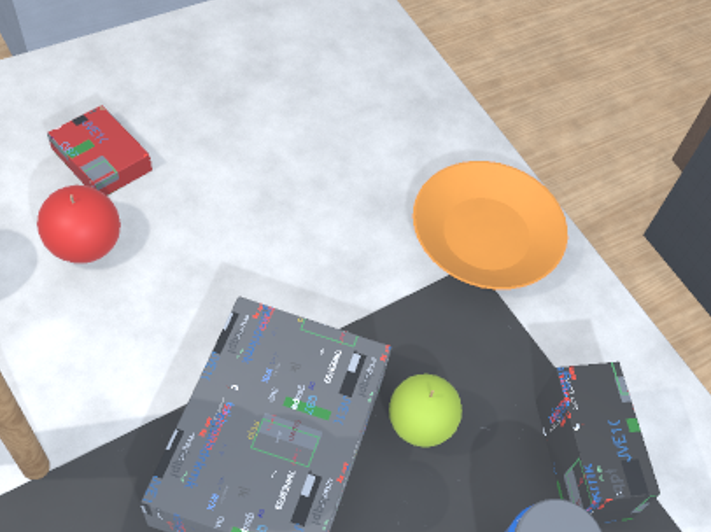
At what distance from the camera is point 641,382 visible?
36.55 inches

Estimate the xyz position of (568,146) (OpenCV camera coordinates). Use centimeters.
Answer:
(48.6, -27.4, 206.6)

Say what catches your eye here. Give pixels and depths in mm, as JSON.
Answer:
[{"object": "plate", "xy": [491, 224], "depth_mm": 1016}, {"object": "box", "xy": [596, 441], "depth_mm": 802}]

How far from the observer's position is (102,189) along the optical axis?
0.984m

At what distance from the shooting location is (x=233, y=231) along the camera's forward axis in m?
0.986

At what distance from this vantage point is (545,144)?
2.062 metres

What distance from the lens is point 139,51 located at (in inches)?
43.98

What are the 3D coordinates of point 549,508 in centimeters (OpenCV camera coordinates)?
(15.7, 19.7, 72.2)

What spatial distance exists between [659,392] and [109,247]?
58.0 centimetres

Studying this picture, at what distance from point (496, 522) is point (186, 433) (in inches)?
11.67

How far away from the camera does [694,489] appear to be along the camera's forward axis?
867mm

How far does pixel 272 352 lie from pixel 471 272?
25.3 centimetres

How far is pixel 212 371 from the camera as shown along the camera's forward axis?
82.2cm

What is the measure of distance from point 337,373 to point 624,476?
27.4cm

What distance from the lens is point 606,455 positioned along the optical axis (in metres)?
0.795
